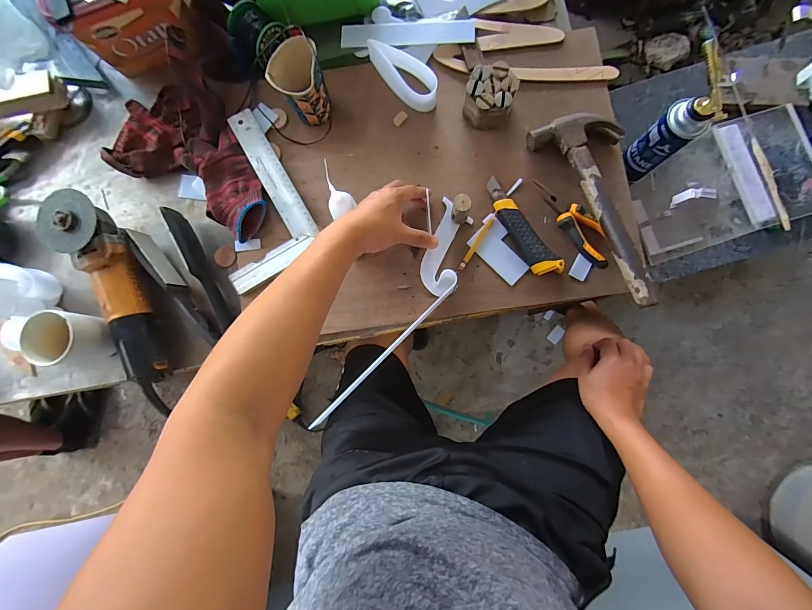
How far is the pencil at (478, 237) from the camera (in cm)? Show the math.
Edge pixels: (493, 212), (459, 270)
Actual span across the view: about 10.0 cm
Span in pixels = sqrt((493 - 459)^2 + (270 - 212)^2) = 67 px
Focal length: about 360 px
Depth = focal length * actual span / span in pixels = 360 * 10.0 / 67 = 53.7 cm
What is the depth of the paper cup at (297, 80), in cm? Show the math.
Edge pixels: (289, 37), (315, 126)
Actual span across the view: about 13.5 cm
Span in pixels = sqrt((315 - 289)^2 + (126 - 37)^2) = 93 px
Depth = focal length * actual span / span in pixels = 360 * 13.5 / 93 = 52.3 cm
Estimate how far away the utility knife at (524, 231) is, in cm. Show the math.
Edge pixels: (486, 183), (561, 273)
Actual span across the view: about 17.0 cm
Span in pixels = sqrt((561 - 486)^2 + (273 - 183)^2) = 117 px
Depth = focal length * actual span / span in pixels = 360 * 17.0 / 117 = 52.3 cm
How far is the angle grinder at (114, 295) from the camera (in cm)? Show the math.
Edge pixels: (41, 203), (170, 411)
Actual span across the view: about 35.3 cm
Span in pixels = sqrt((170 - 41)^2 + (411 - 203)^2) = 245 px
Depth = focal length * actual span / span in pixels = 360 * 35.3 / 245 = 51.9 cm
